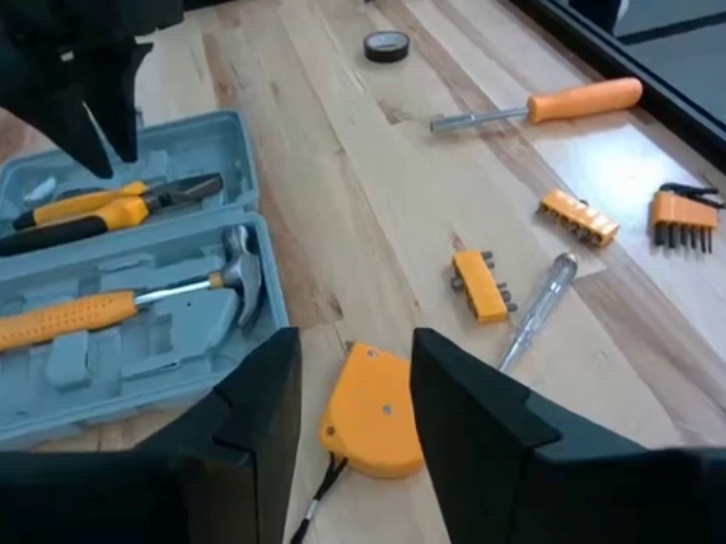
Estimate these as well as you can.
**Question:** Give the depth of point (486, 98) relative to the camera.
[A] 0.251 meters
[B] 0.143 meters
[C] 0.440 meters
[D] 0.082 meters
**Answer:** [C] 0.440 meters

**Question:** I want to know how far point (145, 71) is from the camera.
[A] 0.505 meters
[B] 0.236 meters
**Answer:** [A] 0.505 meters

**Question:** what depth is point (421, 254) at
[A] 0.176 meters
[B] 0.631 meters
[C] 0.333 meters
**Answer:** [C] 0.333 meters

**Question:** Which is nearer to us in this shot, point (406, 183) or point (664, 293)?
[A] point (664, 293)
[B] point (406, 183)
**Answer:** [A] point (664, 293)

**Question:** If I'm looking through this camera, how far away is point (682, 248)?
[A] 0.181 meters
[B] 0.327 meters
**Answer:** [B] 0.327 meters

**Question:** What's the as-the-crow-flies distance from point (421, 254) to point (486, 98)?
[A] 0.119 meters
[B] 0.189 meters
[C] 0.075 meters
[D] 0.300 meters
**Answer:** [B] 0.189 meters

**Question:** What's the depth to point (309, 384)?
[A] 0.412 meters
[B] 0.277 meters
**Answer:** [B] 0.277 meters

